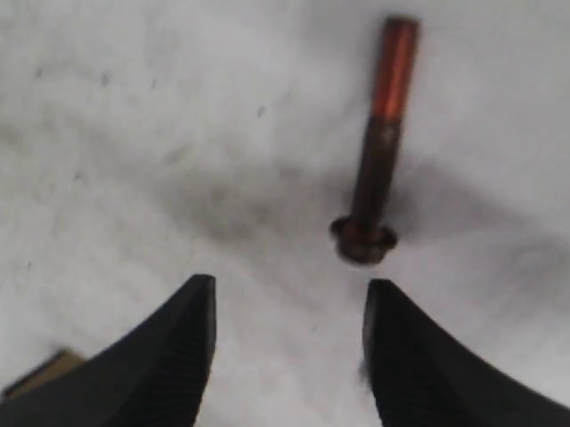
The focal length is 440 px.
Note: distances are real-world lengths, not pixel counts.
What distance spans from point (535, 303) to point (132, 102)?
0.500ft

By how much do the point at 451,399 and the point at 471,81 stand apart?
81mm

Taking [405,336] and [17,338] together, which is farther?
[17,338]

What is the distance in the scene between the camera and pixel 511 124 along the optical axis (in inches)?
4.54

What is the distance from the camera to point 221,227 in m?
0.174

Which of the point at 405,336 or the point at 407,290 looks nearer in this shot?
the point at 405,336

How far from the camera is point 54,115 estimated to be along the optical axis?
18.8 centimetres

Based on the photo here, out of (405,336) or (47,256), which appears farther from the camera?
(47,256)

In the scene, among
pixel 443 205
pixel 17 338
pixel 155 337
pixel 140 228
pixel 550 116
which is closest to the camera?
pixel 155 337

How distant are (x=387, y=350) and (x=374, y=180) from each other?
0.048m

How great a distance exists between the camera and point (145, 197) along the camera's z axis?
185 millimetres

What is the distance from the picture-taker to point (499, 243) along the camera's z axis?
12.9 centimetres

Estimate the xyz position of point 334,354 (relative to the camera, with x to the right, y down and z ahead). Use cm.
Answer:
(2.0, 6.4, 17.8)

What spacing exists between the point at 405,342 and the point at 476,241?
55mm

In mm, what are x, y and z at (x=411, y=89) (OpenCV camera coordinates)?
(35, -29, 122)

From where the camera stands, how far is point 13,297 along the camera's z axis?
0.903ft

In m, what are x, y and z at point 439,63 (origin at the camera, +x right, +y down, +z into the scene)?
(0.040, -0.035, 0.117)

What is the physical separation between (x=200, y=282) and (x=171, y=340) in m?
0.028

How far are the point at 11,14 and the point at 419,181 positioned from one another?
0.168 meters

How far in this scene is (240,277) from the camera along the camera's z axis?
0.182 m

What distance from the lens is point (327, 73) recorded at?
0.427 ft

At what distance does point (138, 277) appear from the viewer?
212 mm

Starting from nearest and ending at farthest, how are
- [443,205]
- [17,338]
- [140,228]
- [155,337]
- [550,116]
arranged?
1. [155,337]
2. [550,116]
3. [443,205]
4. [140,228]
5. [17,338]
